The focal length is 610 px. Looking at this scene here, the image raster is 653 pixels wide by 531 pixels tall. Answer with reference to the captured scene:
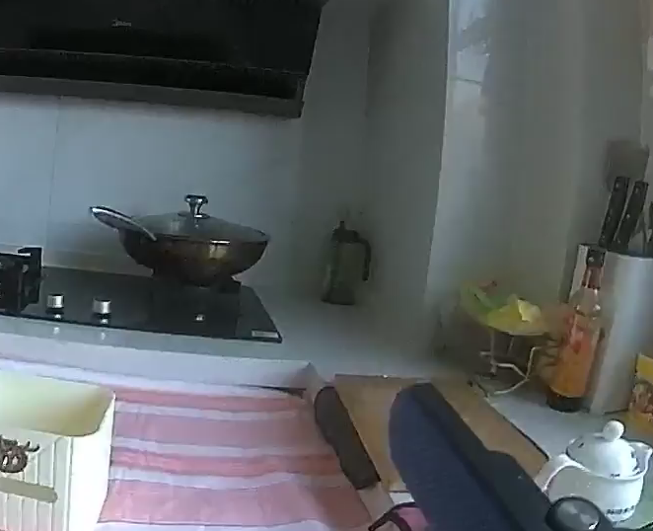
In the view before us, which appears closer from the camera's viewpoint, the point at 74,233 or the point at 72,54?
the point at 72,54

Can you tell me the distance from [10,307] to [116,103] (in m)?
0.63

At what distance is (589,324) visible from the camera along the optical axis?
88.9cm

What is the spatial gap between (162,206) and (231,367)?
64.2 centimetres

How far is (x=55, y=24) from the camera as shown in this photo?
3.848 ft

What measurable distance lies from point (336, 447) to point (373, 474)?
5.08 inches

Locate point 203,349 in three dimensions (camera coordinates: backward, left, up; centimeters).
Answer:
(-99.4, 20.1, -14.2)

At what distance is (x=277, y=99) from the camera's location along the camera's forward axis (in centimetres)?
141.4

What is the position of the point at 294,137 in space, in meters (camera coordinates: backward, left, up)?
(-1.531, 0.077, 0.324)

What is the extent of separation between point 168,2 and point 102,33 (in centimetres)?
16.8

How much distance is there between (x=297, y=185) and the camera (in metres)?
1.55

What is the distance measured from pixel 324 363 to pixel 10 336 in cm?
51.8

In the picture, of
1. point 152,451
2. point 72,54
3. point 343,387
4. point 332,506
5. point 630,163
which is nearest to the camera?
point 332,506

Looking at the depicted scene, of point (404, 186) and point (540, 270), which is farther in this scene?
point (404, 186)

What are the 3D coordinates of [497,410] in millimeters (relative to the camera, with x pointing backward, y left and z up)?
(-880, -268, -216)

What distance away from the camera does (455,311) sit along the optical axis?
1.10 m

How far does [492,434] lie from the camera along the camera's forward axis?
0.74 m

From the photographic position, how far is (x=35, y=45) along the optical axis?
1.20m

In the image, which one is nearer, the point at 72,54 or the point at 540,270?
the point at 540,270

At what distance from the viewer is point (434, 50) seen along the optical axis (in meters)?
1.15

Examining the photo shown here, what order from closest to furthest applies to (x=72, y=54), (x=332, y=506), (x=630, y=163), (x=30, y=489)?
(x=30, y=489), (x=332, y=506), (x=630, y=163), (x=72, y=54)

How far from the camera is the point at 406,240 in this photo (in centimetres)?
124.8

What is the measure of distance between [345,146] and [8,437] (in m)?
1.23
